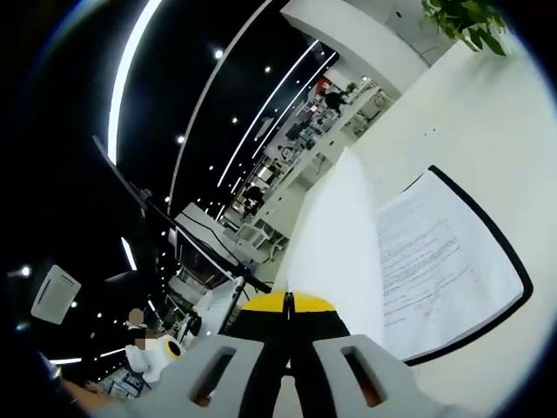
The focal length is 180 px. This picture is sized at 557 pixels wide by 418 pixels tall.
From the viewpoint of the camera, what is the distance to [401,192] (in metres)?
0.334

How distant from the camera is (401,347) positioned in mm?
135

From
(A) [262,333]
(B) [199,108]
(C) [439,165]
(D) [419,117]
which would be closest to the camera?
(A) [262,333]

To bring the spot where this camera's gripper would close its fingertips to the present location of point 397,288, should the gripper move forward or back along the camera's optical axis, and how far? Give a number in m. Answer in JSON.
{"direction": "forward", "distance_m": 0.079}

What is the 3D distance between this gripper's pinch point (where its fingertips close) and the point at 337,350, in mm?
75

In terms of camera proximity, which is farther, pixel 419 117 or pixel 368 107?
pixel 368 107

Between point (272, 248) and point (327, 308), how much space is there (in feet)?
10.794

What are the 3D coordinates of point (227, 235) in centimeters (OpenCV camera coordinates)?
(-124.1, 48.1, 376.7)

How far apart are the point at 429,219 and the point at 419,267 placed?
84 mm

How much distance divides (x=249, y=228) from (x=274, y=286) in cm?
273.1

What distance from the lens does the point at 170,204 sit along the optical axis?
3566 millimetres

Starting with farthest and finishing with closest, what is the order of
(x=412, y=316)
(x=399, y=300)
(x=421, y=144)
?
(x=421, y=144) → (x=399, y=300) → (x=412, y=316)

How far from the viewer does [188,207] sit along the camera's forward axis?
14.537ft

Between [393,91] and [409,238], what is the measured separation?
2.761 metres

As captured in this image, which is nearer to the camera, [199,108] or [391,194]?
[391,194]

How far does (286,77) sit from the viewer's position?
12.915 ft

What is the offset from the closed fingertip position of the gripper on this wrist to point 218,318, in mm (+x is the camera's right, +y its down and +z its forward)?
(-200, 247, 325)

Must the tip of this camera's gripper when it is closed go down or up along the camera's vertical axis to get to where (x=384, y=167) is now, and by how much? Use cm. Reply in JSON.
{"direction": "up", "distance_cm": 19.6}

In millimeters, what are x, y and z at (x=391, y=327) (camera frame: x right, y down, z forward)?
(132, 144, 169)

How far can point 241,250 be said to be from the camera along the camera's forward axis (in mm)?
3528

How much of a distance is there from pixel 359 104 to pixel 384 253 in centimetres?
246.0

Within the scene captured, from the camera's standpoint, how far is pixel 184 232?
1.579 feet

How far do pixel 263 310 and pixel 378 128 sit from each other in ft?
2.983

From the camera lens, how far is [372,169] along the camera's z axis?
21.20 inches

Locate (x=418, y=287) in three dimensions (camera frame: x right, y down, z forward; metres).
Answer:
(0.167, 0.095, 0.174)

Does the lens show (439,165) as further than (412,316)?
Yes

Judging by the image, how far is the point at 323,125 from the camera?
3.900m
